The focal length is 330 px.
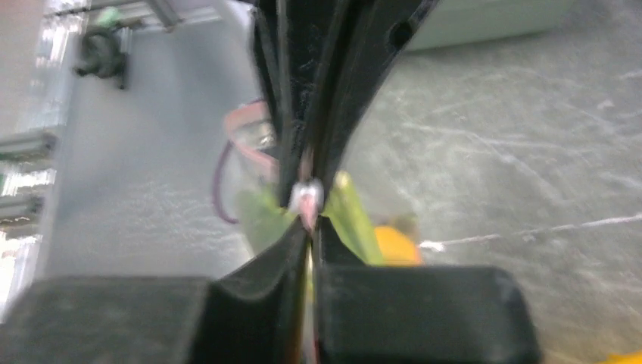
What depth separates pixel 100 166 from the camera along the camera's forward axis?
57.2cm

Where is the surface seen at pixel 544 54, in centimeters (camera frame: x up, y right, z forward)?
(21.3, 37.0, 55.3)

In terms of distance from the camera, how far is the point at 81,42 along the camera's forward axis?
0.623 m

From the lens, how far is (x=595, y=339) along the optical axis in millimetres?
405

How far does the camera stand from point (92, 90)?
0.635 metres

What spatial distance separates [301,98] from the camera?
0.358 feet

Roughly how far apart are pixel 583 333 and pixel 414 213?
25.2cm

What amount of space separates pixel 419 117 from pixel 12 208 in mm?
685

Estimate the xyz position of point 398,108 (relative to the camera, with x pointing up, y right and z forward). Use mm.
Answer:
(119, 119, 547)

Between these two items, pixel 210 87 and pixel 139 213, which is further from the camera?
pixel 210 87

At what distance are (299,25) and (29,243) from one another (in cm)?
67.2

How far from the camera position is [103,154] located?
58.0 centimetres

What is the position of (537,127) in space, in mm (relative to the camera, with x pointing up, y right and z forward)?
(84, 330, 509)

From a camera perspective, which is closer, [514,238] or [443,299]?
[443,299]

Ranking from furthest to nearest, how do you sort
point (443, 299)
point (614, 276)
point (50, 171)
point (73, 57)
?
point (73, 57) → point (50, 171) → point (614, 276) → point (443, 299)

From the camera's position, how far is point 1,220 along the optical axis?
0.543 metres

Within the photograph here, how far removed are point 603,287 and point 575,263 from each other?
0.040 meters

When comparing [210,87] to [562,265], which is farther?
[210,87]

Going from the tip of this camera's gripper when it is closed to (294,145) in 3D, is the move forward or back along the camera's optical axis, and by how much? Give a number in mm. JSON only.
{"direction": "back", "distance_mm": 29}

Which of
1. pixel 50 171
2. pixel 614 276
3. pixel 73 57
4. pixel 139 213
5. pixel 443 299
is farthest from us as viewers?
pixel 73 57

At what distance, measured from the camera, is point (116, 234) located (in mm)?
522

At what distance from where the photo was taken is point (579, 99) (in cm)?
51.8

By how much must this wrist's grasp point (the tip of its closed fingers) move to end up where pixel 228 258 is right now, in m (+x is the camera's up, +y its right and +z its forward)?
(-0.096, -0.141, 0.338)

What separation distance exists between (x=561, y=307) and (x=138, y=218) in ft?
2.057

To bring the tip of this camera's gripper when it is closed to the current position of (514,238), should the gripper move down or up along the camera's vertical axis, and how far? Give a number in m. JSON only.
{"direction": "down", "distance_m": 0.062}

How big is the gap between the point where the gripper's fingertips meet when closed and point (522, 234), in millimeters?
420

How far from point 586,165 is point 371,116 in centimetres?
32.8
